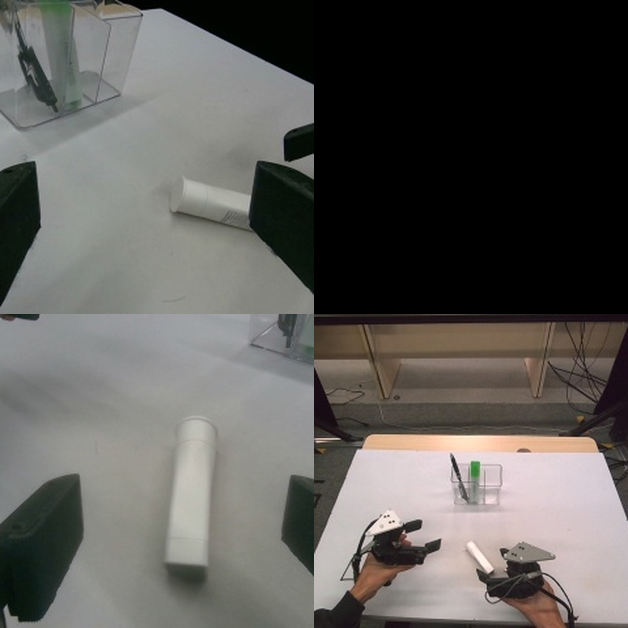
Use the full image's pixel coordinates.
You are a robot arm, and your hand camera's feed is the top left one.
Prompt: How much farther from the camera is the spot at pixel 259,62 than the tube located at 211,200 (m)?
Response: 0.323

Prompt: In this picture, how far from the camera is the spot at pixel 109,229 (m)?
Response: 0.185

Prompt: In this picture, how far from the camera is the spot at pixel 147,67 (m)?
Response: 0.383

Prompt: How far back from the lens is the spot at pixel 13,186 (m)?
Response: 0.076

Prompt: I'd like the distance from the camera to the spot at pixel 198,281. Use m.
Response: 0.178

